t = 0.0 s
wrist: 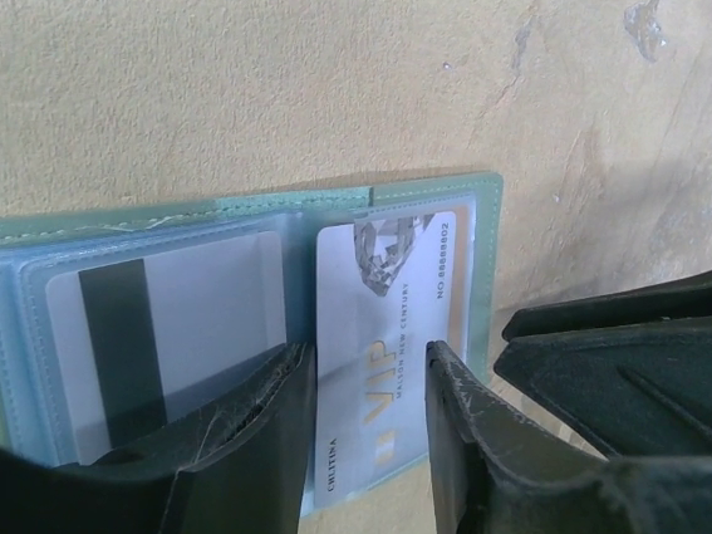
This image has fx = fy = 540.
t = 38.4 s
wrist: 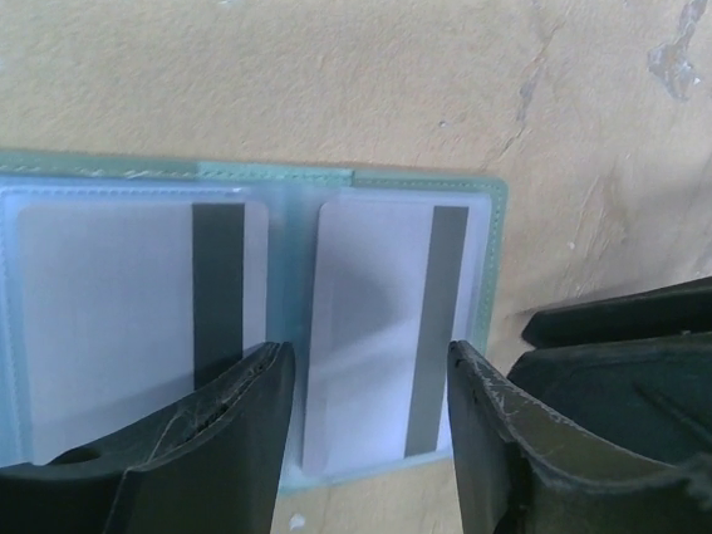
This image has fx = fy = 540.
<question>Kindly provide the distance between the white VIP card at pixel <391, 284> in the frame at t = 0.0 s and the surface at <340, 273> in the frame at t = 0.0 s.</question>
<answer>1.9 centimeters</answer>
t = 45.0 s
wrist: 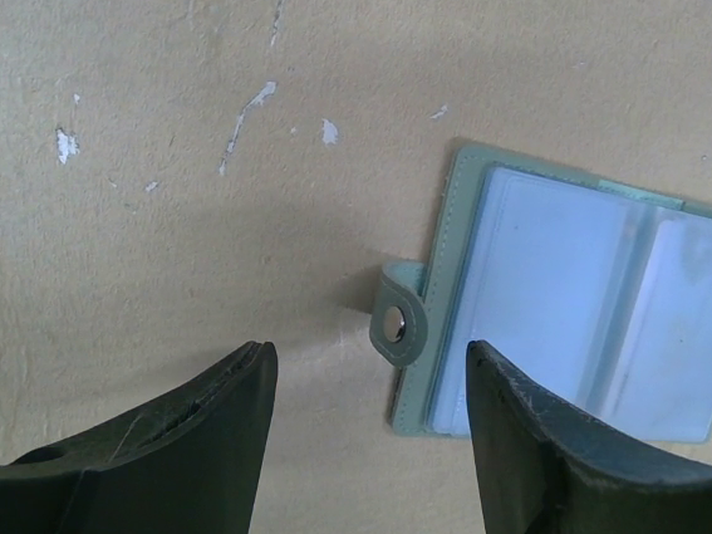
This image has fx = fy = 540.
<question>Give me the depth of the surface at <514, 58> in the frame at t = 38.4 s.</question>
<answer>17.5 centimeters</answer>
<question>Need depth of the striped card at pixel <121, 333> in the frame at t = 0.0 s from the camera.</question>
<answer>12.8 centimeters</answer>
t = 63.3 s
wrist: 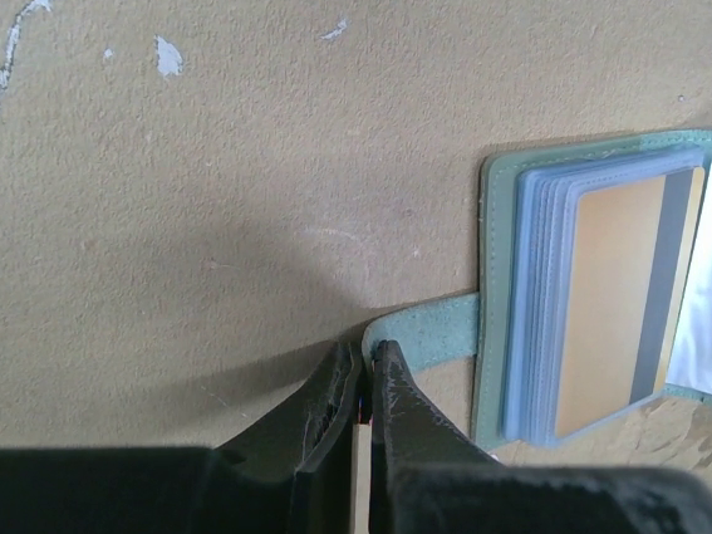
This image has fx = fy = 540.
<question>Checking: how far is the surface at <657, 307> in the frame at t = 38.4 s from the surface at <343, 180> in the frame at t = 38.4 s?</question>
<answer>11.1 centimeters</answer>
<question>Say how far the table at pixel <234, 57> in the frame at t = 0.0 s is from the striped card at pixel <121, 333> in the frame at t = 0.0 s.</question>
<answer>7.0 centimeters</answer>
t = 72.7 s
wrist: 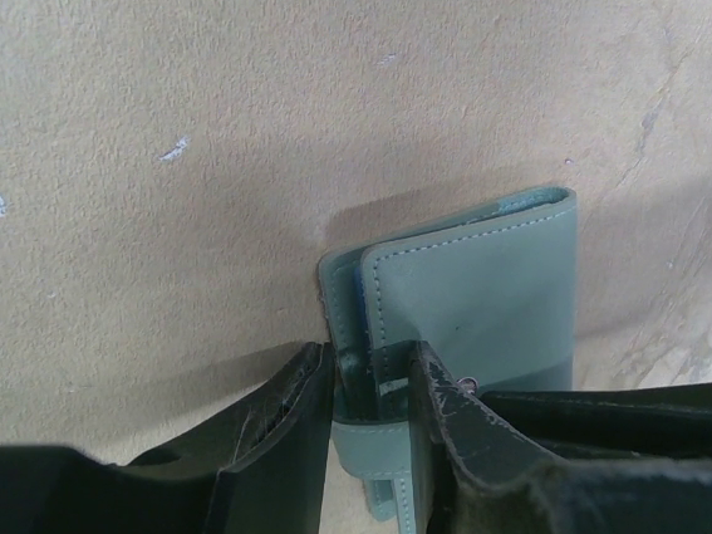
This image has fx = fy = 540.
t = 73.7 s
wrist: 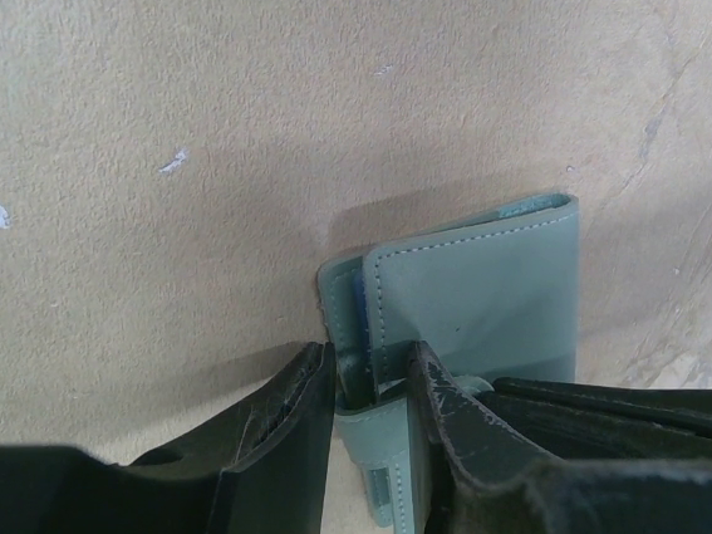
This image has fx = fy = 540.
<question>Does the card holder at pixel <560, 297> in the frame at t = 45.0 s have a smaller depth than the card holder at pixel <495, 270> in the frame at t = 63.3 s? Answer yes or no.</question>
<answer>no</answer>
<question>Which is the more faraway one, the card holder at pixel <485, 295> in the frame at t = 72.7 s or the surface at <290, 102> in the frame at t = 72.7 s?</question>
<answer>the card holder at pixel <485, 295> in the frame at t = 72.7 s</answer>
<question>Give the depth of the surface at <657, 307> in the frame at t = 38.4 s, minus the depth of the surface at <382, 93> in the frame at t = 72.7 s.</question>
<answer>3.5 centimeters</answer>
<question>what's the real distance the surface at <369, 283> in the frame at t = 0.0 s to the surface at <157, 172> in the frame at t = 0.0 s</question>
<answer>6.4 centimeters</answer>
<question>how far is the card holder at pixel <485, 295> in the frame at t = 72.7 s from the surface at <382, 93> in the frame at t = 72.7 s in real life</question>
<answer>6.2 centimeters</answer>
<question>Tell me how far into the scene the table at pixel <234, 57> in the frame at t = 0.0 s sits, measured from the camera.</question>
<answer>12.9 centimeters</answer>
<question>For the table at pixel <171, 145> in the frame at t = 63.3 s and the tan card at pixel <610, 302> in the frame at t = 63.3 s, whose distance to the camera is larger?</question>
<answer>the tan card</answer>
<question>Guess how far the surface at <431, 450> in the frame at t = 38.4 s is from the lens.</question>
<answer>18.5 centimeters</answer>
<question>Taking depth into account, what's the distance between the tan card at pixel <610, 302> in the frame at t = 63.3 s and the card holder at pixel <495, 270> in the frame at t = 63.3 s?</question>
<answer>4.1 centimeters</answer>
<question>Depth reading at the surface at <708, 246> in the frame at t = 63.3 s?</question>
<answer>17.4 centimeters</answer>
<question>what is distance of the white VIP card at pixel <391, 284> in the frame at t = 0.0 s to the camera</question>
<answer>16.3 centimeters</answer>
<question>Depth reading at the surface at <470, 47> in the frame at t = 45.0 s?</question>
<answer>16.9 centimeters</answer>
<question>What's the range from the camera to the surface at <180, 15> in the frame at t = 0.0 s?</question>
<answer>12.0 centimeters</answer>
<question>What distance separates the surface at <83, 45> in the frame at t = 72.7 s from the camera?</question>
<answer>10.8 centimeters</answer>
